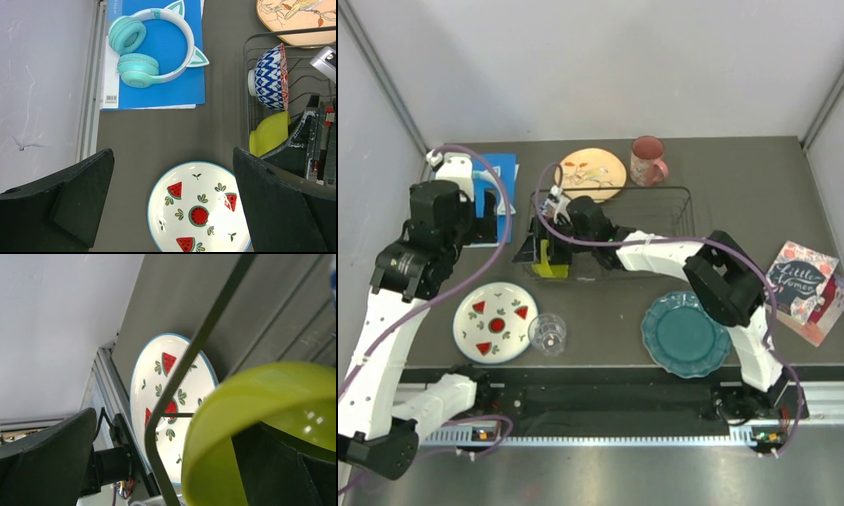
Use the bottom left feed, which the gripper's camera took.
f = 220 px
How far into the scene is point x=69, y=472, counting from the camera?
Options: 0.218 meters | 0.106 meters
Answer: 0.106 meters
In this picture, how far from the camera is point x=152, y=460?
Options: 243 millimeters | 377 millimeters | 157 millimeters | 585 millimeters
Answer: 157 millimeters
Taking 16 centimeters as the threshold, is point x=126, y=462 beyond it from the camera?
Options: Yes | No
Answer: Yes
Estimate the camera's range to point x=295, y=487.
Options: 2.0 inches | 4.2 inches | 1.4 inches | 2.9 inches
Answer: 2.9 inches
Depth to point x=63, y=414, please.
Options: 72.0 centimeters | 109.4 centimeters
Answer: 72.0 centimeters
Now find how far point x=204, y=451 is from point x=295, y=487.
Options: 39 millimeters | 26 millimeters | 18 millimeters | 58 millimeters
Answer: 39 millimeters
